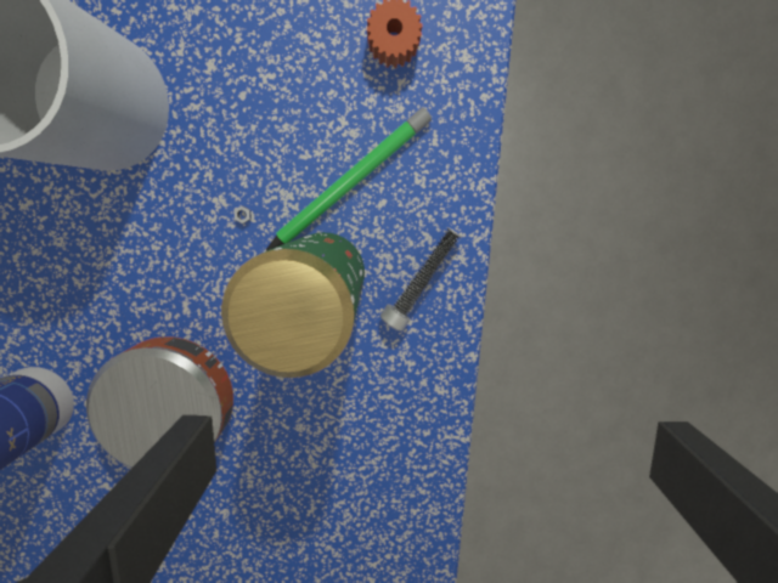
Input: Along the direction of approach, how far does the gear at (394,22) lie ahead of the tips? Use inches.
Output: 8.0 inches
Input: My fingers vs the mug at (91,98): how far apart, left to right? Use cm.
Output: 15.2 centimetres to the left
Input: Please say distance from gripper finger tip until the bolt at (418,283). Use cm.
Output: 19.6 centimetres
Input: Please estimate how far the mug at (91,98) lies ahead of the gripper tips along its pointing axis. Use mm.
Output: 135 millimetres
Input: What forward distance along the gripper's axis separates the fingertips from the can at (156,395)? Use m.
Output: 0.166 metres
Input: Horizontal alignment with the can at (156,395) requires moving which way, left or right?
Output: left
